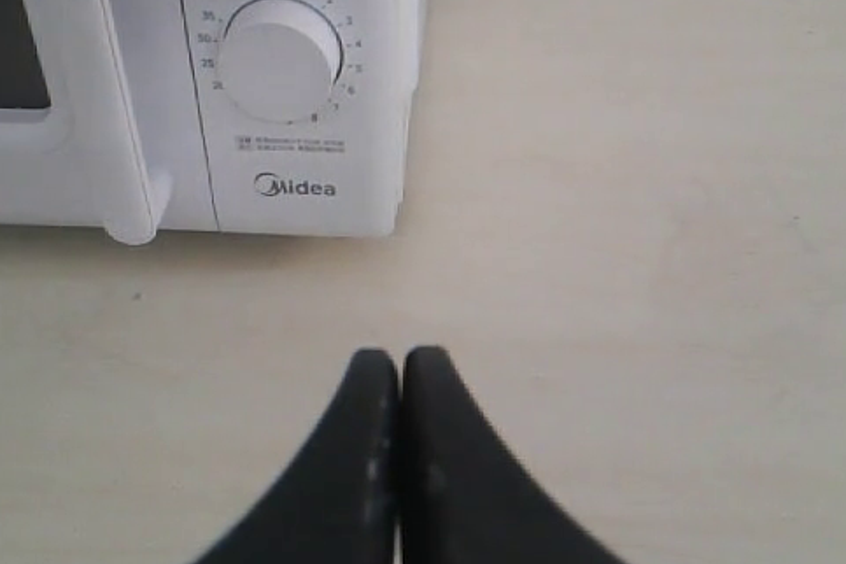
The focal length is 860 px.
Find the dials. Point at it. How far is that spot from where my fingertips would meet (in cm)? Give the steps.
Where the fingertips would meet: at (401, 409), depth ≈ 12.0 cm
Dials: at (281, 60), depth ≈ 32.4 cm
Forward = object depth - fingertip depth = 32.4 - 12.0 = 20.4 cm
Right of the fingertips ≈ -4.6 cm
Down from the fingertips ≈ -7.7 cm
Distance = √(forward² + right² + down²) = √(20.4² + (-4.6)² + (-7.7)²) = 22.3 cm
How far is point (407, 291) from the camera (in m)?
0.40
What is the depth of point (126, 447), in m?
0.33
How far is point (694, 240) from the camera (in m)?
0.43
